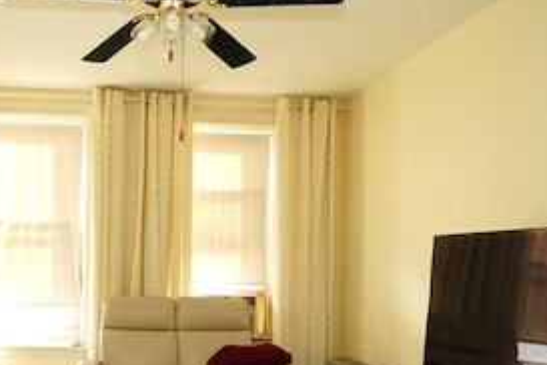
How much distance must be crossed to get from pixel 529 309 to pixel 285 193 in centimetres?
224

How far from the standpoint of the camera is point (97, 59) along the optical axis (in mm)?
2241

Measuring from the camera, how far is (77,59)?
328 centimetres

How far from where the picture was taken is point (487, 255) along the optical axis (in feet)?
7.81

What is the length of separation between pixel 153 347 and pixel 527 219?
7.40ft

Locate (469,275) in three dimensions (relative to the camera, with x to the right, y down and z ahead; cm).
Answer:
(82, 44, 245)

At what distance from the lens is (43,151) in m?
3.72

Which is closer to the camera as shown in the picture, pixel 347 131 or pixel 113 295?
pixel 113 295

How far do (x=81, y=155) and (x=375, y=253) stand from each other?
2380 mm

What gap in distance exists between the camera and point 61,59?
10.6ft

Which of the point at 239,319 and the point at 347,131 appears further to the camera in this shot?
the point at 347,131

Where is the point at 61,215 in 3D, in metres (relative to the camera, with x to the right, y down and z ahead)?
(-1.70, 0.26, 3.70)

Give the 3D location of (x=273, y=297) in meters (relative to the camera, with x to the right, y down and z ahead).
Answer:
(-0.03, 0.94, 4.02)

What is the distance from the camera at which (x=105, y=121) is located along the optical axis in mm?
3763

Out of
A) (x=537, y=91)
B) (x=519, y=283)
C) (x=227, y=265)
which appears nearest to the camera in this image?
(x=519, y=283)

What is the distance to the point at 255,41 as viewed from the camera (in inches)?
127

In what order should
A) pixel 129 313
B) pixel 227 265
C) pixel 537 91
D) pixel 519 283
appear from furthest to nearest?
pixel 227 265, pixel 129 313, pixel 537 91, pixel 519 283

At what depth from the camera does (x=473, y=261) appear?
2.45 m

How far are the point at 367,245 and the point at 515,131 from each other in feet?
4.92

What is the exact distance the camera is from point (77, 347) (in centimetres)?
355

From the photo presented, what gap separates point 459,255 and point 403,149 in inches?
51.0

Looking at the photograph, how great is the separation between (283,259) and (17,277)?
2.14 m
